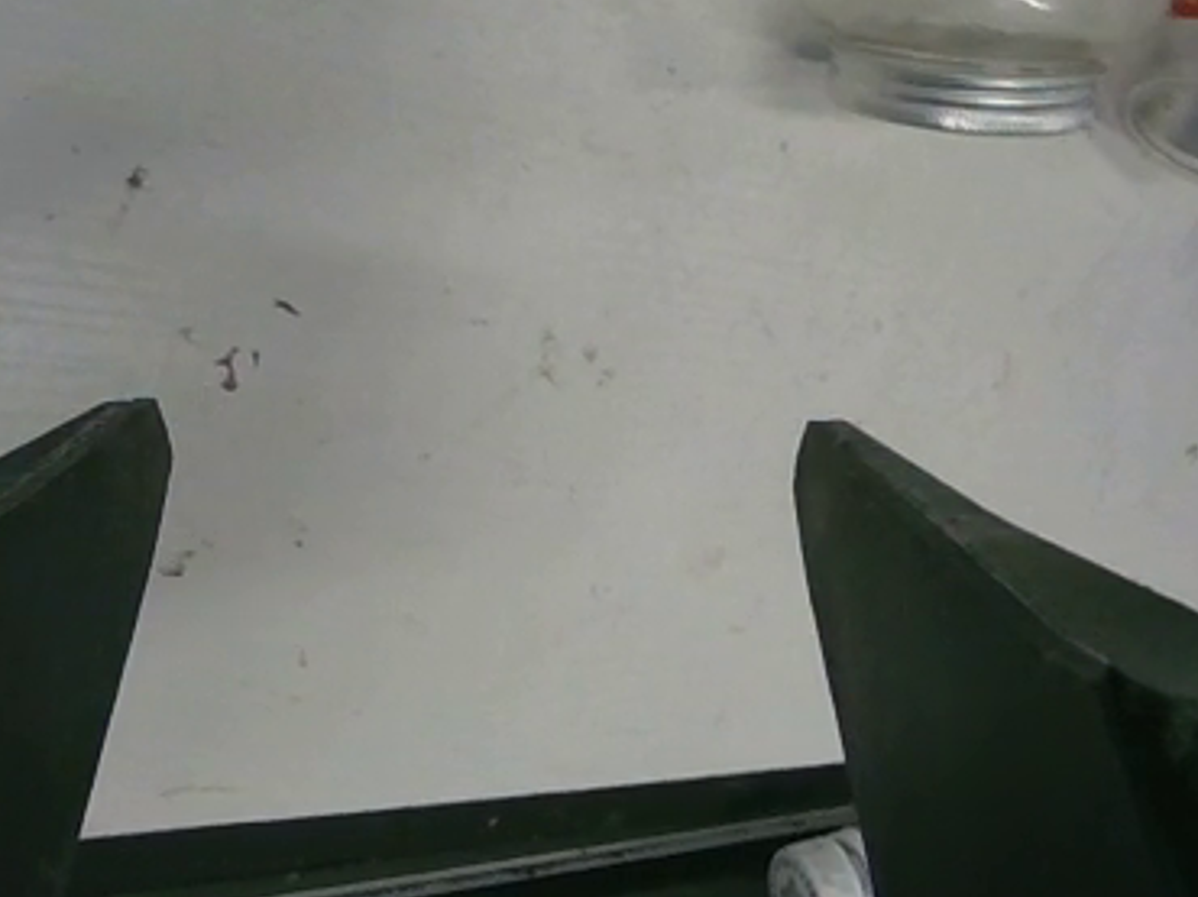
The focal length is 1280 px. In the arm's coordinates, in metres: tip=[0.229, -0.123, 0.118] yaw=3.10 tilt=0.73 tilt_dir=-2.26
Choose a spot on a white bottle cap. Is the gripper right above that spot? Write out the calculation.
White bottle cap: at (824, 895)
Going straight down, the gripper lands at: (232, 227)
Gap right in the picture ≈ 0.147 m
Gap up in the picture ≈ -0.203 m
Picture right, in the arm's axes = (cos(yaw), sin(yaw)) = (cos(3.10), sin(3.10)) = (-0.999, 0.042)
Picture up, in the arm's axes = (-sin(yaw), cos(yaw)) = (-0.042, -0.999)
Move = gap right × picture right + gap up × picture up = 0.147 × (-0.999, 0.042) + (-0.203) × (-0.042, -0.999) = (-0.138, 0.209) m
New position = tip + move = (0.229, -0.123) + (-0.138, 0.209) = (0.091, 0.086) m
Length of the move = √((-0.138)² + 0.209²) = 0.250 m
Lined up (within 0.02 m)? 0.250 ≥ 0.02, so no
